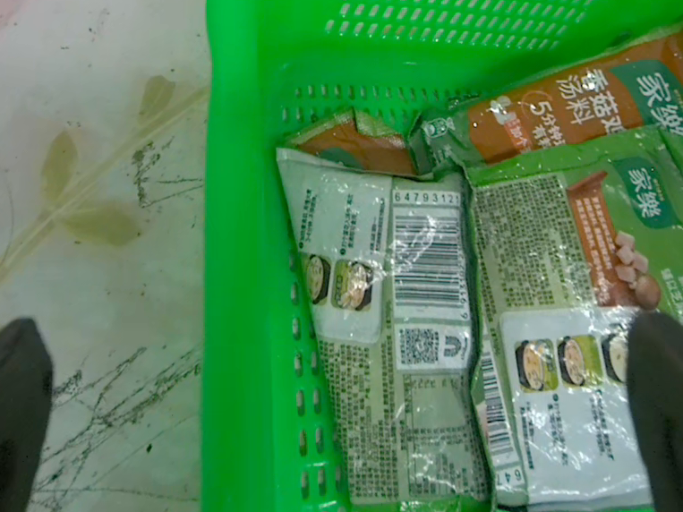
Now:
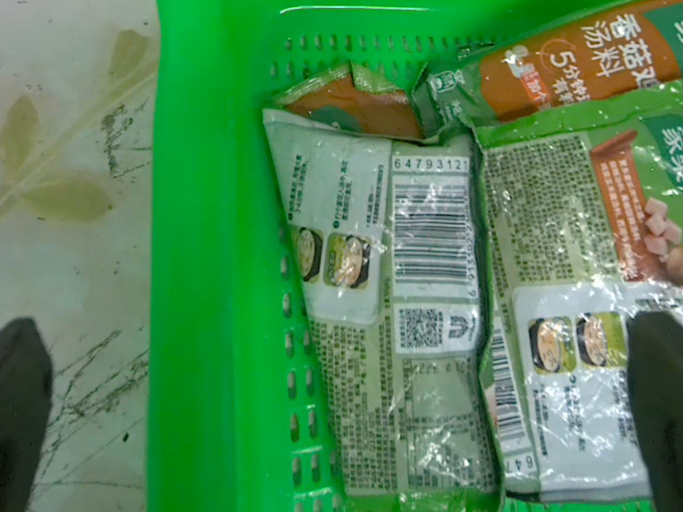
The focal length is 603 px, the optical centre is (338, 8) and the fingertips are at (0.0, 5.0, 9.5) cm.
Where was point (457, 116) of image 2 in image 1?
[449, 158]
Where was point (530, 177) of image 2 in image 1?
[514, 212]
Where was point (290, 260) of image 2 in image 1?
[300, 285]
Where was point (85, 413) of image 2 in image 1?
[113, 423]
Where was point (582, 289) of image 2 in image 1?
[561, 314]
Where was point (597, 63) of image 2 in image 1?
[571, 112]
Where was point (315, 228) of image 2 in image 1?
[324, 255]
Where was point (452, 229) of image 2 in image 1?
[446, 256]
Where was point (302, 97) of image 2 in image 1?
[310, 138]
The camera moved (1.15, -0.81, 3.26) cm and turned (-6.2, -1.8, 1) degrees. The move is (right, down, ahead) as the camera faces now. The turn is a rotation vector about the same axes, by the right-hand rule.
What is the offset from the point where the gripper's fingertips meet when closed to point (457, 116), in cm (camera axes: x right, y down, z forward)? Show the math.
Same point in image 1: (449, 158)
Lens distortion: small, but non-square pixels can throw off triangulation
Estimated depth ≈ 22.7 cm
Right of the camera ≈ 4.5 cm
Down from the camera ≈ 3.8 cm
From the fingertips = (right, down, depth) − fingertips = (4.5, 3.8, 22.7) − (0.0, 5.0, 9.5) = (4.5, -1.2, 13.2) cm
Would closing now pinch that exact spot? no
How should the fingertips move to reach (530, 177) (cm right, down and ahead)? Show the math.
Same point in image 1: (514, 212)
Lens distortion: small, but non-square pixels can throw off triangulation
Estimated depth ≈ 22.8 cm
Right of the camera ≈ 7.3 cm
Down from the camera ≈ 6.0 cm
From the fingertips = (right, down, depth) − fingertips = (7.3, 6.0, 22.8) − (0.0, 5.0, 9.5) = (7.3, 1.0, 13.3) cm
Would closing now pinch that exact spot? no
